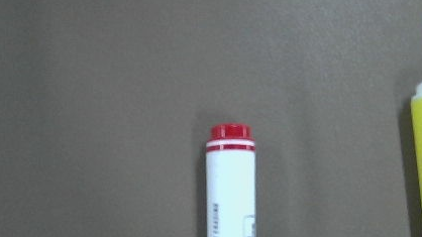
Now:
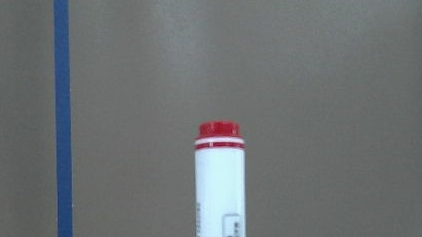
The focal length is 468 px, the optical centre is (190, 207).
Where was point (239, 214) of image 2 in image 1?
moved
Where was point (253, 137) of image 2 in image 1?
out of view
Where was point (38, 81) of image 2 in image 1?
out of view
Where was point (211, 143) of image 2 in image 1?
moved
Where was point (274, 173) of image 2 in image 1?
out of view
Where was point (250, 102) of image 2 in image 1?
out of view
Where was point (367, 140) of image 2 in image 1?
out of view
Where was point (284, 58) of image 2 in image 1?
out of view
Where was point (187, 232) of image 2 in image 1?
out of view
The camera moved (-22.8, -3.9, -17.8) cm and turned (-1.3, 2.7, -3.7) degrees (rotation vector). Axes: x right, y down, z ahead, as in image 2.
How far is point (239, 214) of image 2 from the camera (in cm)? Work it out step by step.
Match in image 1: it moved, so can't triangulate
Estimated depth ≈ 13.5 cm
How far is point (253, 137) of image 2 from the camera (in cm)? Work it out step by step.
Match in image 1: out of view, so can't triangulate
Estimated depth ≈ 33.1 cm
